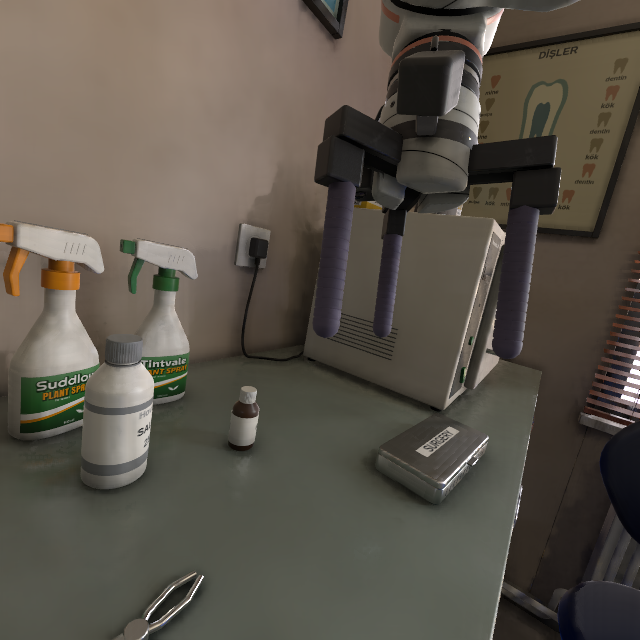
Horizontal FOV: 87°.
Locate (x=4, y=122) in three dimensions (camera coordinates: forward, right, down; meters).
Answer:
(0.374, -0.351, -0.220)

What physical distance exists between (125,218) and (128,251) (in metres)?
0.115

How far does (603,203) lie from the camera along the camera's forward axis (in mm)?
1051

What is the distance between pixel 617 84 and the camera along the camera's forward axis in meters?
1.028

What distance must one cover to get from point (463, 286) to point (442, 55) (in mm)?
495

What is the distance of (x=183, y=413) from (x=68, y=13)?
1.658 ft

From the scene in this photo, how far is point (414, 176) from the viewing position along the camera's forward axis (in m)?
0.211

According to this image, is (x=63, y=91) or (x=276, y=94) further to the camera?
(x=276, y=94)

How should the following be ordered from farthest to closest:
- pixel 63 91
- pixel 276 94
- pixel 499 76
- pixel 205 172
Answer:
pixel 499 76 > pixel 276 94 > pixel 205 172 > pixel 63 91

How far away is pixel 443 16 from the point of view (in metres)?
0.223

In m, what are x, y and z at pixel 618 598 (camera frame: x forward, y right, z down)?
(0.727, 0.644, 0.601)

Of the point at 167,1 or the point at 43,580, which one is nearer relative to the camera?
the point at 43,580

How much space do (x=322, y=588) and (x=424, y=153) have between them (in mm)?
318

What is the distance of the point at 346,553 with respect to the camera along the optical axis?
11.48 inches

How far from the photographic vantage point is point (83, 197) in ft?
1.478

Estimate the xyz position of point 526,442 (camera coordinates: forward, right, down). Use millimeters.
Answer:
(578, 354, 210)

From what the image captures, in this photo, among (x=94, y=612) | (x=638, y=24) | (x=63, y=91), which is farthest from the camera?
(x=638, y=24)

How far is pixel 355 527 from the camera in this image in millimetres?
322

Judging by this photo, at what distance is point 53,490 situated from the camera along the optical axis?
11.84 inches

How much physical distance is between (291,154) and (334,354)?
0.449m

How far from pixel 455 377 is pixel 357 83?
76.1 centimetres

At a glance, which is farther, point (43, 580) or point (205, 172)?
point (205, 172)

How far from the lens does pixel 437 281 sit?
620 mm
